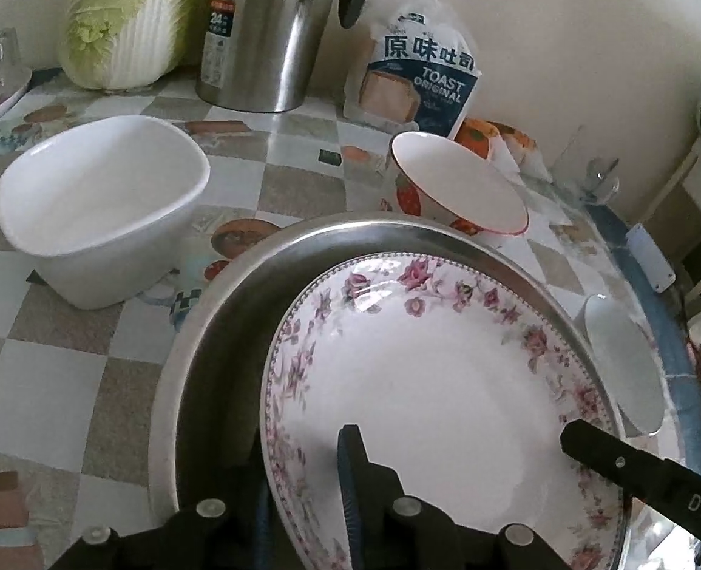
Operator: quick q: the surface at 183,489 farther from cam than the surface at 585,119? Yes or no?
Robot: No.
Operator: quick q: the surface at 533,460 farther from cam than the surface at 348,178? Yes or no?
Robot: No.
Operator: quick q: the surface at 522,113 farther from cam than the surface at 533,205? Yes or no?
Robot: Yes.
